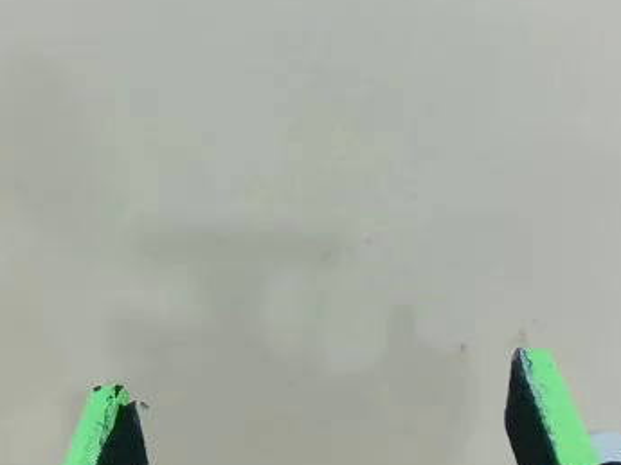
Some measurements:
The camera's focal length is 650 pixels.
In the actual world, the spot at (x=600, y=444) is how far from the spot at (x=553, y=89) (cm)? 20.9 centimetres
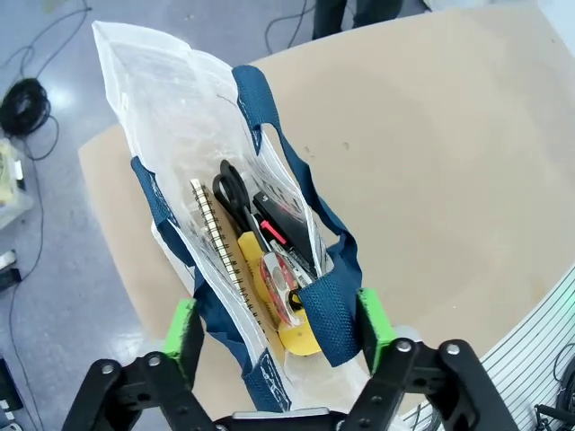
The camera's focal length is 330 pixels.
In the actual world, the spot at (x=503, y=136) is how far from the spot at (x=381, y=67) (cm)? 26.3 centimetres
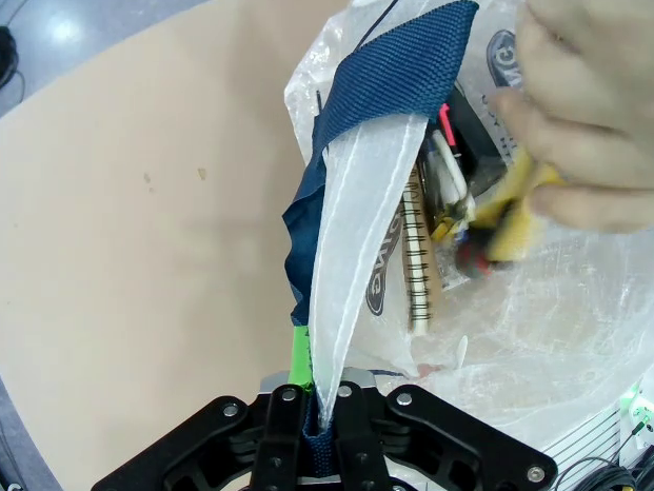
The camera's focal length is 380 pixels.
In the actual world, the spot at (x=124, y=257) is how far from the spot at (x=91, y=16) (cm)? 145.8 centimetres
